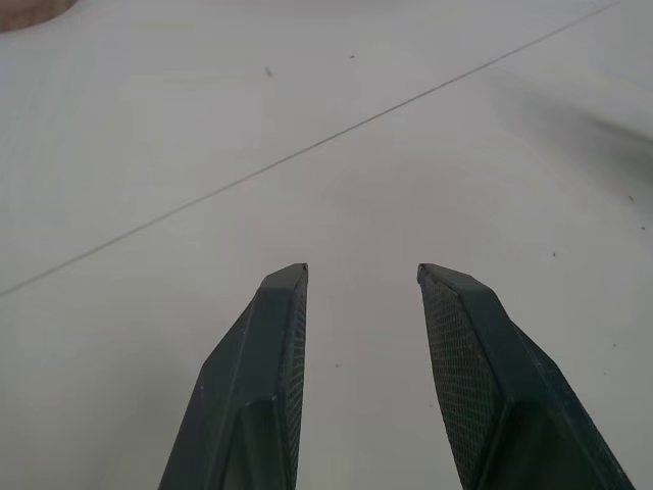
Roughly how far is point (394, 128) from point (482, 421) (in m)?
0.235

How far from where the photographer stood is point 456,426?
0.241ft

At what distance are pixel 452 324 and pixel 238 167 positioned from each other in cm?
18.7

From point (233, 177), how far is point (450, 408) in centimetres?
18.7

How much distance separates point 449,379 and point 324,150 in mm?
196

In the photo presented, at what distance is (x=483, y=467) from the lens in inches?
2.52

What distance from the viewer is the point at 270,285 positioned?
79 mm

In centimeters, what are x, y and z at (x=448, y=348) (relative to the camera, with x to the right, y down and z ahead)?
(2.3, 2.0, 7.8)

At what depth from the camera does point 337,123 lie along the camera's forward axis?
26.9 cm

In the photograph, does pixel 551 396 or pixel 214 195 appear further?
pixel 214 195

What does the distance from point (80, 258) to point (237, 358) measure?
0.163m

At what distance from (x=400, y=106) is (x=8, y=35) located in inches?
11.89

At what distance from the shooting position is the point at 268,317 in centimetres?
7.0

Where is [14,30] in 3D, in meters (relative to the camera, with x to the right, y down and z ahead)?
(-0.242, -0.168, 0.306)

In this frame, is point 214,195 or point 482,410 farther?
point 214,195

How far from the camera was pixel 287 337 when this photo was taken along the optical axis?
0.067m

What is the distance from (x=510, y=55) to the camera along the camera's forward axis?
0.347m

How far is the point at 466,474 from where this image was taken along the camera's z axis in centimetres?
6.9

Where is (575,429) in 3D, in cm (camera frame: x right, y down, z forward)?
(3.5, 2.6, 5.6)

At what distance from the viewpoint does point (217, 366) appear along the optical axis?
6.5 centimetres
